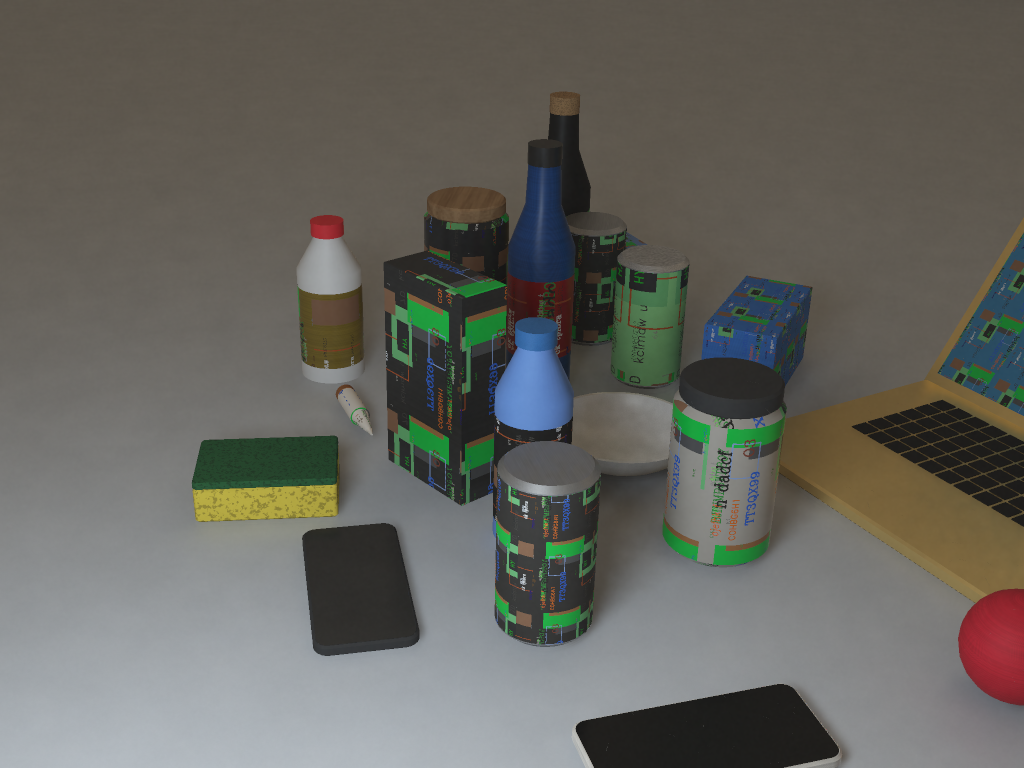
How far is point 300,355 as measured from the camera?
1.222 m

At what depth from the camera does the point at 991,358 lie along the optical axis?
1.132 metres

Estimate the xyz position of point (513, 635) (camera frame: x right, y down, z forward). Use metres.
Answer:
(0.001, 0.165, 0.817)

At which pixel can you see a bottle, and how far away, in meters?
(542, 253), 1.084 meters

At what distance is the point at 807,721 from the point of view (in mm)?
745

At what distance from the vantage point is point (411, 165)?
1832mm

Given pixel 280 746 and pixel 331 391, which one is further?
pixel 331 391

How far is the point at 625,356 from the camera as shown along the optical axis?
1.161 metres

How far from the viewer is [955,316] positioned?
134.9 centimetres

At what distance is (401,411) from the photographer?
3.284 feet

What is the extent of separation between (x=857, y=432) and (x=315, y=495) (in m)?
0.467

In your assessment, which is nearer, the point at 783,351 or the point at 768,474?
the point at 768,474

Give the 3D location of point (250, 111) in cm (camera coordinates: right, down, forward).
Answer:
(-44.2, -46.0, 210.7)

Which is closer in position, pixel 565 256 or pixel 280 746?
pixel 280 746

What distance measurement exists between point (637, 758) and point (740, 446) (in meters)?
0.238

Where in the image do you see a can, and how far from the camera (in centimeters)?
[649, 316], 113.4 centimeters

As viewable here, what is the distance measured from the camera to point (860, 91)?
234.7 centimetres

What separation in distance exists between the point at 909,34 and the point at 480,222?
2.053 meters

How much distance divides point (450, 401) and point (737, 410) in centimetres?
22.2
